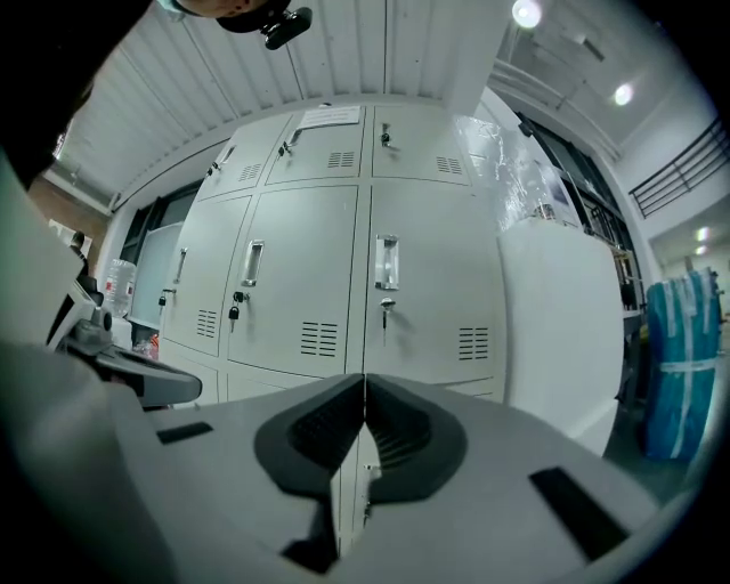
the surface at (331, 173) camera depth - 0.387 meters
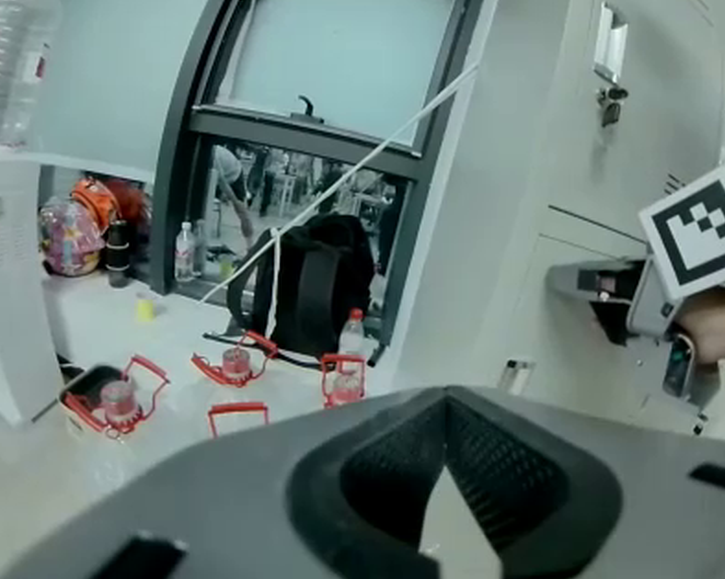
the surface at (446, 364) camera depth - 0.374 meters
